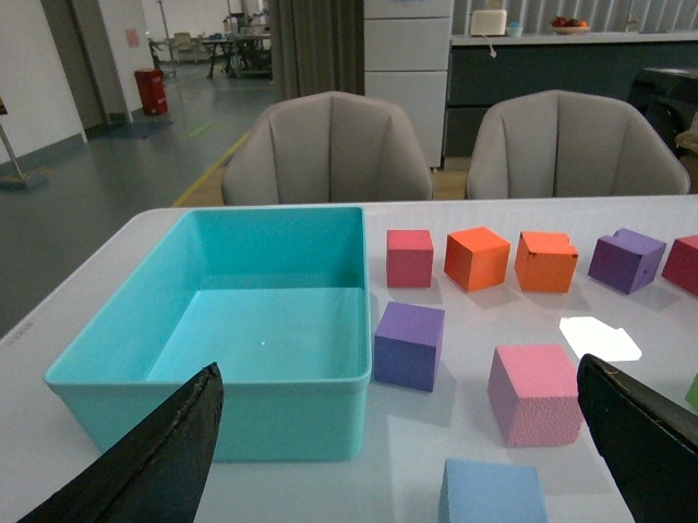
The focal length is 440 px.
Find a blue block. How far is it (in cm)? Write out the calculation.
Position in the image: (483, 493)
Edge pixels: (442, 490), (541, 490)
Size in the image = 541 - 442 = 99 px
Real size ≈ 6.1 cm
Distance from the camera = focal length · real size / size in the image = 440 · 6.1 / 99 = 27.1 cm
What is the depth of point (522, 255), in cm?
57.1
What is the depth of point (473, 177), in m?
0.979
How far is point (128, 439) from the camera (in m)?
0.075
